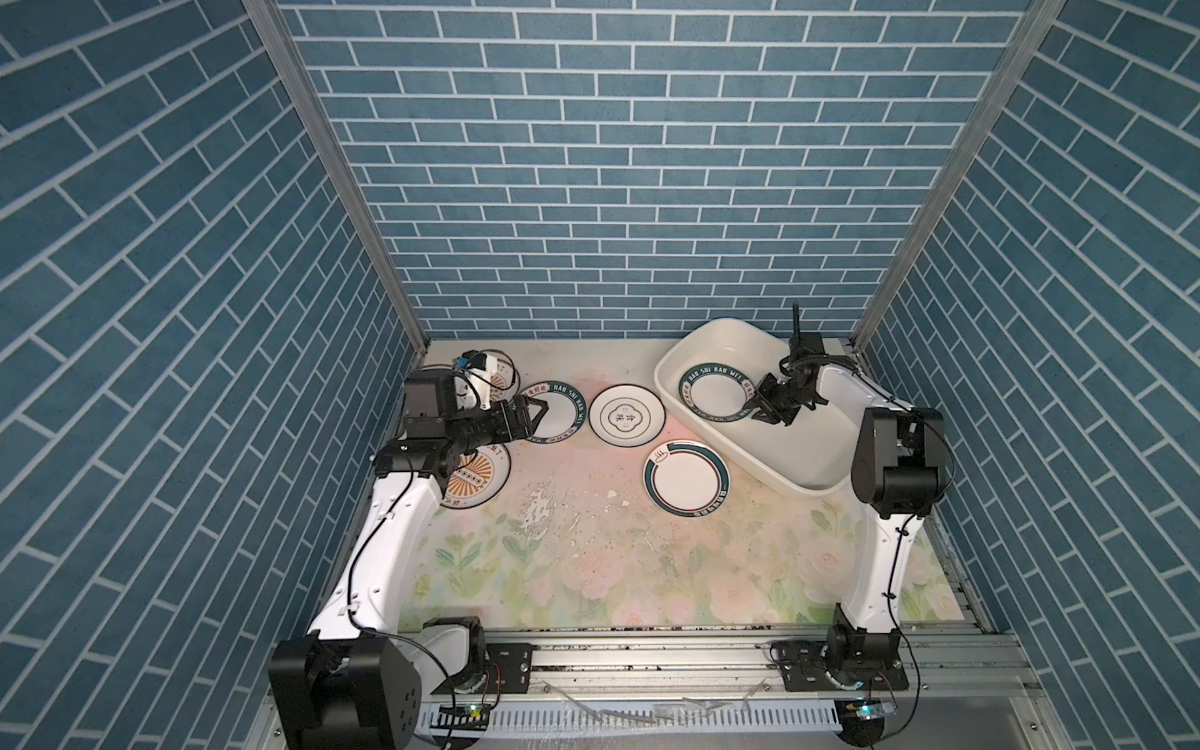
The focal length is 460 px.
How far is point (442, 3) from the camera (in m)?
0.717
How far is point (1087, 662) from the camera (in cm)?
66.3
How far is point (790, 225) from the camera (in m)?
1.021
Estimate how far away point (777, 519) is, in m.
0.927
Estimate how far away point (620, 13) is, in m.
0.723
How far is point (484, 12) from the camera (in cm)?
72.4
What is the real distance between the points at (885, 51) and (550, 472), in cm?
97.6
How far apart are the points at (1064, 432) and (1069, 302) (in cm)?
19.5
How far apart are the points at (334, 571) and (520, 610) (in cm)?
39.3
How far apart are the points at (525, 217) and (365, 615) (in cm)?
81.2
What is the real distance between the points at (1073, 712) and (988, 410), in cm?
46.7
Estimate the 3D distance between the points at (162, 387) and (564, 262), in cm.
73.4
